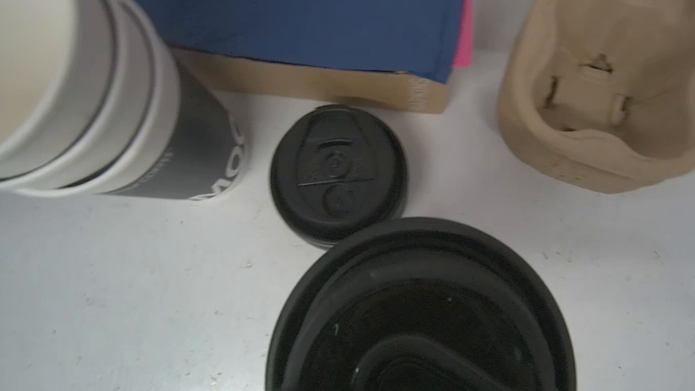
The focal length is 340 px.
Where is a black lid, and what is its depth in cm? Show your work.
Pixel: (337, 166)
Edges: (273, 199), (399, 143)
Size in pixels = sqrt((399 - 273)**2 + (199 - 143)**2) = 138 px
True size ~ 8.5 cm
Distance = focal length * true size / size in pixels = 340 * 8.5 / 138 = 20.9 cm
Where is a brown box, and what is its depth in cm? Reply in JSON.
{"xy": [385, 89], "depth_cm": 22.1}
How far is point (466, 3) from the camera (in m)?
0.21
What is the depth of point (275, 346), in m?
0.09
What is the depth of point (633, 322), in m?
0.24
